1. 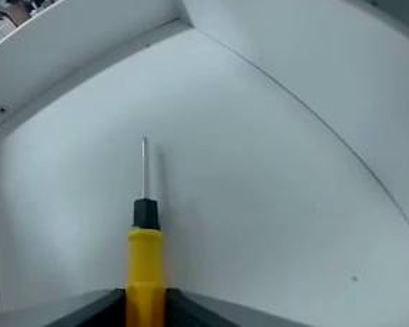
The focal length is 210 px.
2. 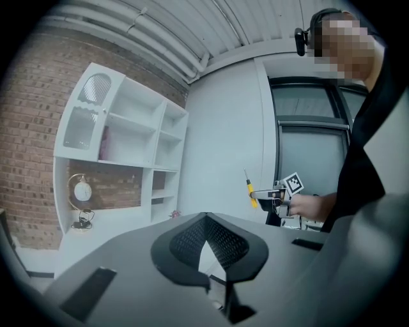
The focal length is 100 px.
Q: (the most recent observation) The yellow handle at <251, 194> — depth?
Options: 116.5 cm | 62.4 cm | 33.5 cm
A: 33.5 cm
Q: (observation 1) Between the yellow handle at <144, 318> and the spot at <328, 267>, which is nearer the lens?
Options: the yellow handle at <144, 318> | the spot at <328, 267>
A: the yellow handle at <144, 318>
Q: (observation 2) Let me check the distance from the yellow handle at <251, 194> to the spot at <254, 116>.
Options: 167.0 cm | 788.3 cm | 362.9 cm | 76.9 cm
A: 76.9 cm
